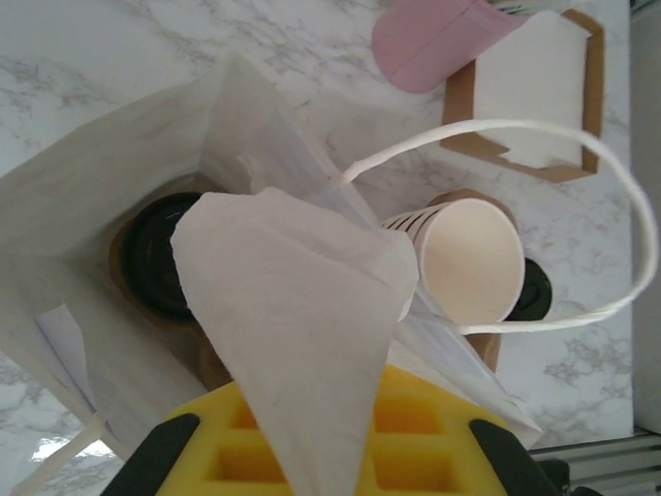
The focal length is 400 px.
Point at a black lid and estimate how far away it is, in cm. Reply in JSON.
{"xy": [148, 262], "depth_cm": 25.8}
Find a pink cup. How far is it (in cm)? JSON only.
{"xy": [426, 38], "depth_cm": 39.9}
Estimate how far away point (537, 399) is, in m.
0.531
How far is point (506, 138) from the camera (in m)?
0.479
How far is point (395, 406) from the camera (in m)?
0.070
